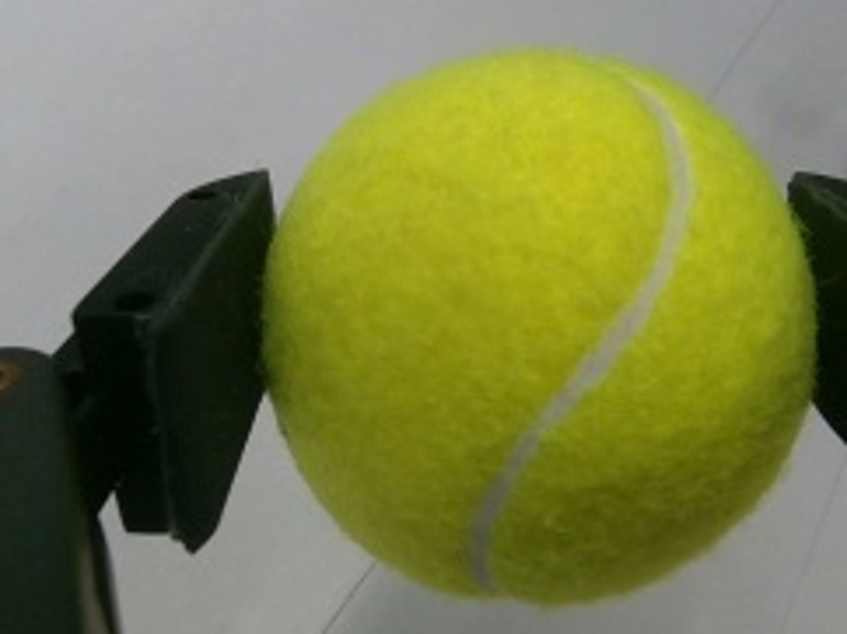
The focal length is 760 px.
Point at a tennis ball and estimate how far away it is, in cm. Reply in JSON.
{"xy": [537, 299], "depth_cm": 7.5}
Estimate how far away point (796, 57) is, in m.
0.316
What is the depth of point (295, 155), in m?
0.239
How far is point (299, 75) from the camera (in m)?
0.259
